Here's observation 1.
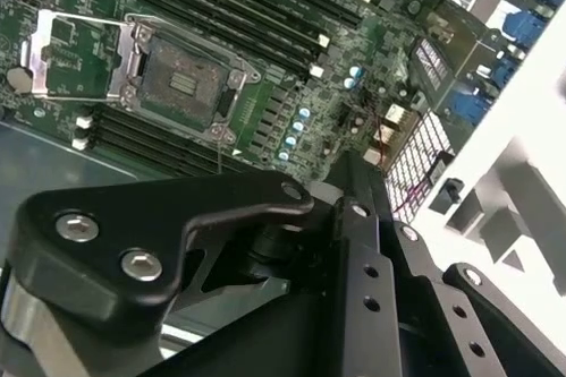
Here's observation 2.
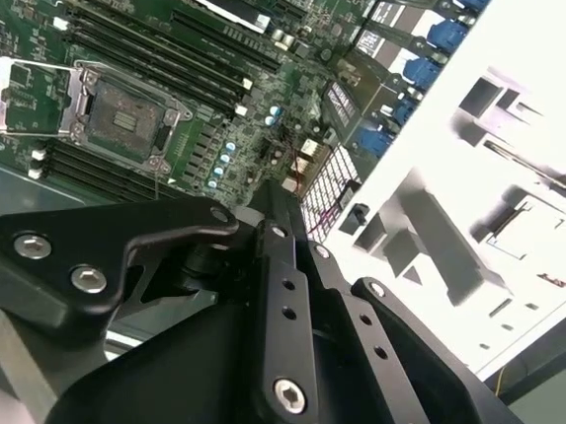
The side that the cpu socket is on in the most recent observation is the left.
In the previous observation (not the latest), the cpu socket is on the left.
